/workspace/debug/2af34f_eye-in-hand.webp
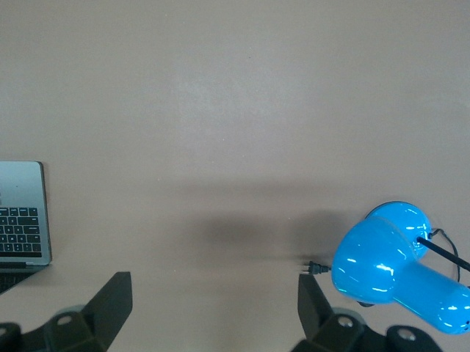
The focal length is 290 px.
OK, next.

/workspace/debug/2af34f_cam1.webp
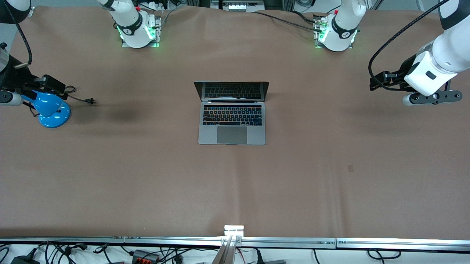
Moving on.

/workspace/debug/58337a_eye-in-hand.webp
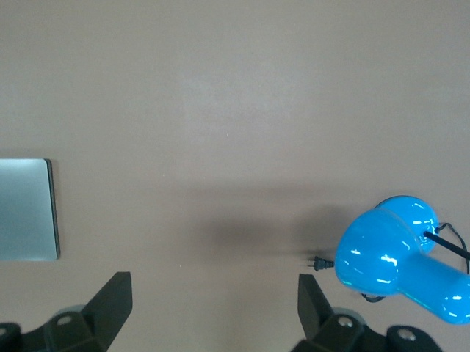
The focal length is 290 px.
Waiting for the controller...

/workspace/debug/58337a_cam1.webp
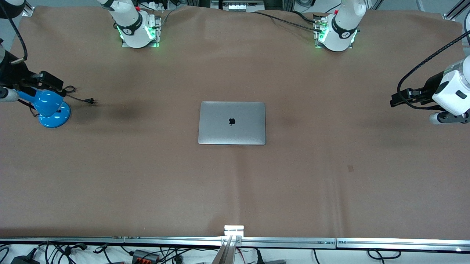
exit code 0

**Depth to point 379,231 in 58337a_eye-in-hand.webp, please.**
34.2 cm

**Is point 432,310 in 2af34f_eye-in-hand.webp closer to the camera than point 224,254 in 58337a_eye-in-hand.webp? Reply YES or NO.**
YES

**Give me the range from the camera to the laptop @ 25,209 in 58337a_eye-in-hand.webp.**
57.0 cm

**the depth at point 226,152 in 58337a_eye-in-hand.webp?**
55.1 cm

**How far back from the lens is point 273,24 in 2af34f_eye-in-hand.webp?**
51.2 cm

